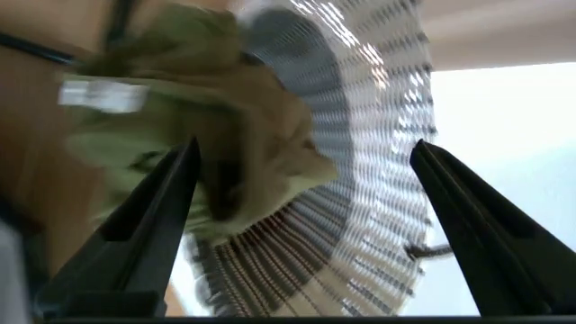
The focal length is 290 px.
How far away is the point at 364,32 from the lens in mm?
318

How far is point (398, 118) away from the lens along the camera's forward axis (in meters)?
0.362

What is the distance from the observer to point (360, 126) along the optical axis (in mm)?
411

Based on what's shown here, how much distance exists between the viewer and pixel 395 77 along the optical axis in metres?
0.337

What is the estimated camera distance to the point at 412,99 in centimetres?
33.8

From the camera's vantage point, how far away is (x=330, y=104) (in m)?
0.429

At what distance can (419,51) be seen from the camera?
0.985 ft

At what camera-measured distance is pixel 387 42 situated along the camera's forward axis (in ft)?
1.023

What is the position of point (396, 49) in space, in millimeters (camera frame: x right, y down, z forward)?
(120, -123, 311)

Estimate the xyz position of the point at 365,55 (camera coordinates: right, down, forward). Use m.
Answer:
(0.094, -0.127, 0.341)

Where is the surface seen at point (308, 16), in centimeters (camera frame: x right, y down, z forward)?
(2.6, -17.1, 33.8)

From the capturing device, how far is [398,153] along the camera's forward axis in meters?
0.392
